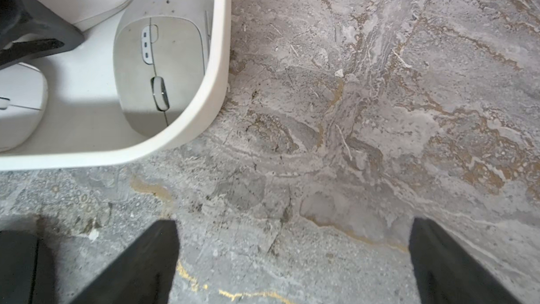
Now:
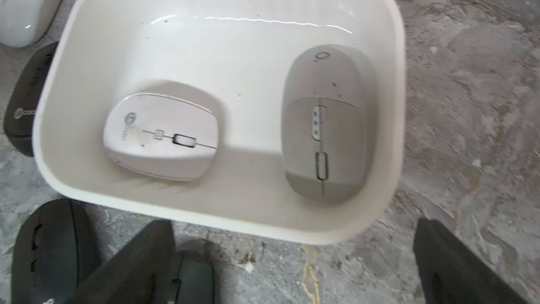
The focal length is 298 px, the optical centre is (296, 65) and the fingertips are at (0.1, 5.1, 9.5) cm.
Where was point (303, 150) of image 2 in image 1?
[137, 79]
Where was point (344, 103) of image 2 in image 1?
[177, 19]
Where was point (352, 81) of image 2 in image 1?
out of view
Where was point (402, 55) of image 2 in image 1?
out of view
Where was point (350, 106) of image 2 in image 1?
[185, 21]
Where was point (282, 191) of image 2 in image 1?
[124, 137]
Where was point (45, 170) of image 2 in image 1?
out of view
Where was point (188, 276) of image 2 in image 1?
[1, 258]
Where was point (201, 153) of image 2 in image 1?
[16, 114]
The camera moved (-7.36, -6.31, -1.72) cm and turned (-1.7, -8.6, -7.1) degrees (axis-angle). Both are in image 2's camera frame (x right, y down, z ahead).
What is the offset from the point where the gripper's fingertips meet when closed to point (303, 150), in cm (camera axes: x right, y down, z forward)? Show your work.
In image 1: (137, 79)
Lens distortion: small
Corrected for the turn = (137, 79) rotated by (1.7, 8.6, 7.1) degrees = (191, 54)
Parallax in x = 191 − 303 = -112 px
Pixels from centre = 191 − 296 = -105 px
Depth = (focal length × move right − pixels from centre × move ahead) / parallax = (298 × (-7.36) − (-105) × (-1.72)) / (-112) = (-2193.28 − 180.6) / (-112) = -2373.88 / (-112) = 21.2 cm
Right of the camera ≈ 0.5 cm
Down from the camera ≈ 5.6 cm
From the fingertips = (right, down, depth) − fingertips = (0.5, 5.6, 21.2) − (0.1, 5.1, 9.5) = (0.4, 0.5, 11.7) cm
Between the fingers? no
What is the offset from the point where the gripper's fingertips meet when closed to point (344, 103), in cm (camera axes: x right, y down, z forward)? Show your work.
In image 1: (177, 19)
Lens distortion: small
Corrected for the turn = (177, 19) rotated by (1.7, 8.6, 7.1) degrees = (232, 1)
Parallax in x = 232 − 344 = -112 px
Pixels from centre = 232 − 296 = -64 px
Depth = (focal length × move right − pixels from centre × move ahead) / parallax = (298 × (-7.36) − (-64) × (-1.72)) / (-112) = (-2193.28 − 110.08) / (-112) = -2303.36 / (-112) = 20.6 cm
Right of the camera = (x − centre x) × depth / focal length = (344 − 296) × 20.6 / 298 = 3.3 cm
Down from the camera = (y − centre y) × depth / focal length = (103 − 65) × 20.6 / 298 = 2.6 cm
From the fingertips = (right, down, depth) − fingertips = (3.3, 2.6, 20.6) − (0.1, 5.1, 9.5) = (3.2, -2.5, 11.1) cm
Between the fingers? no
